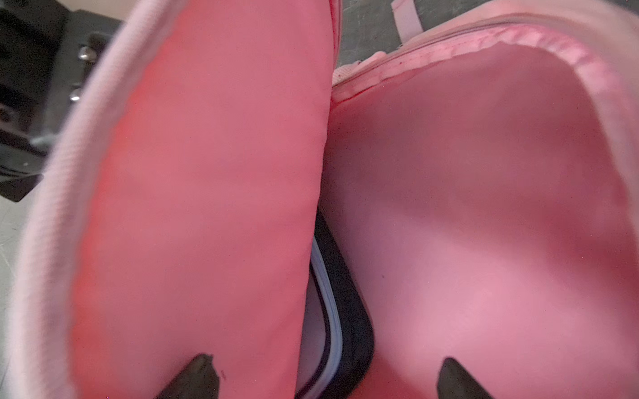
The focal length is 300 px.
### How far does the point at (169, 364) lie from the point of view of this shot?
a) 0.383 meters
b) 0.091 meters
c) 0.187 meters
b

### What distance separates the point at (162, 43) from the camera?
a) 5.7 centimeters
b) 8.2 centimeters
b

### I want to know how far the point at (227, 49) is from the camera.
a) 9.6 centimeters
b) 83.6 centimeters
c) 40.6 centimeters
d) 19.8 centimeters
a

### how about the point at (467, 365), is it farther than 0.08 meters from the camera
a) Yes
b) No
a

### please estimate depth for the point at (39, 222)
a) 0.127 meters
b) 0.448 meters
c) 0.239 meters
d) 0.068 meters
d

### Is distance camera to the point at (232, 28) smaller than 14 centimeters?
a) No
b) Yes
b

